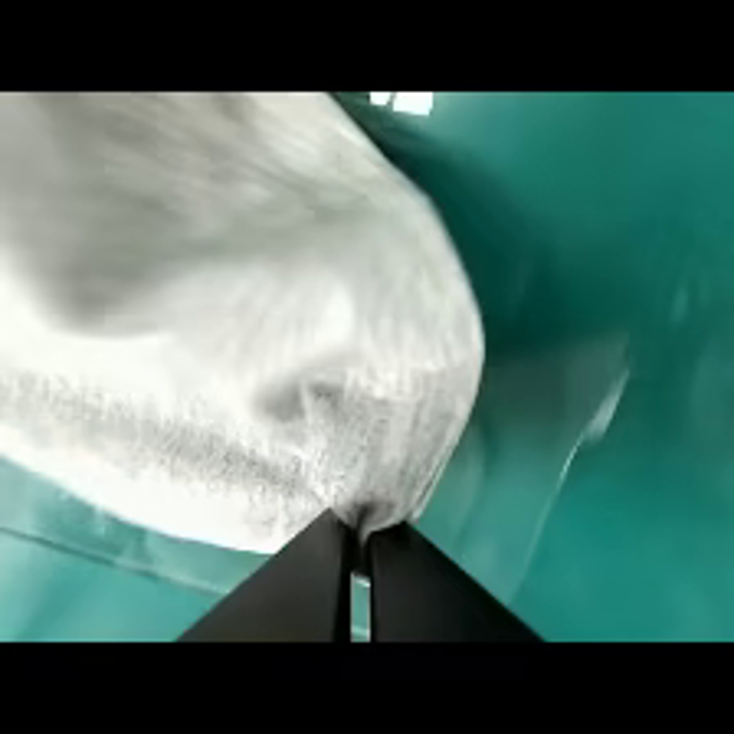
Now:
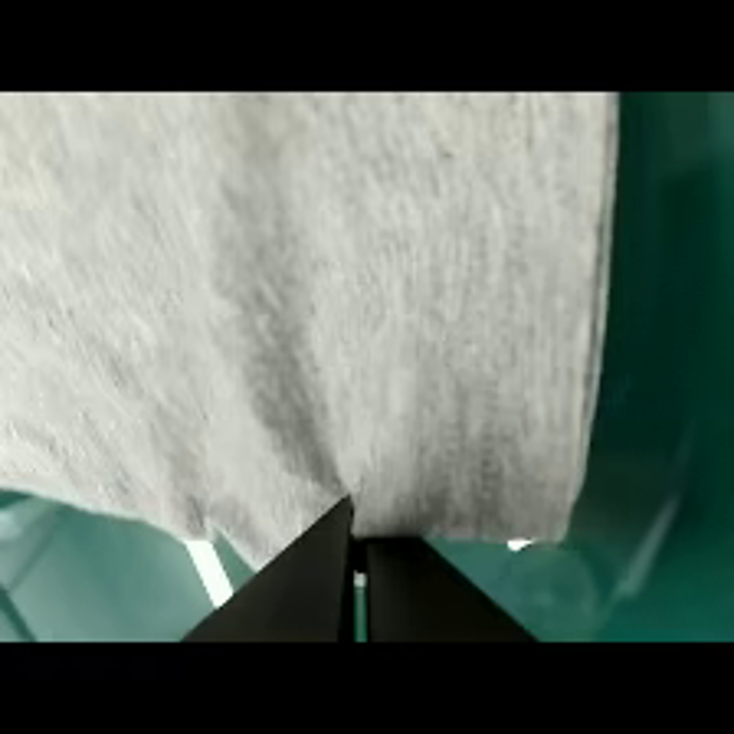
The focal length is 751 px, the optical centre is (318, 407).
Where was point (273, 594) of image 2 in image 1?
on the gripper
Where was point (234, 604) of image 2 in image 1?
on the gripper
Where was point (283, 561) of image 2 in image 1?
on the gripper
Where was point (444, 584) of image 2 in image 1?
on the gripper
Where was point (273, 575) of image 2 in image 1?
on the gripper
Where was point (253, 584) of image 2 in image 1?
on the gripper
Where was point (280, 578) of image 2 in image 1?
on the gripper
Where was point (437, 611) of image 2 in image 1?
on the gripper
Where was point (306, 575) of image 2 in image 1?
on the gripper
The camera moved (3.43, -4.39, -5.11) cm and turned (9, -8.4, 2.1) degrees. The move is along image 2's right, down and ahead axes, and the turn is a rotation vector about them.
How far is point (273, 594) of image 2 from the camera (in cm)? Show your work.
Match in image 1: it moves with the camera, so can't triangulate
Depth by eye ≈ 11.8 cm
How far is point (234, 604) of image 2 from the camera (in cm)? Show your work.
Match in image 1: it moves with the camera, so can't triangulate
Depth by eye ≈ 11.4 cm
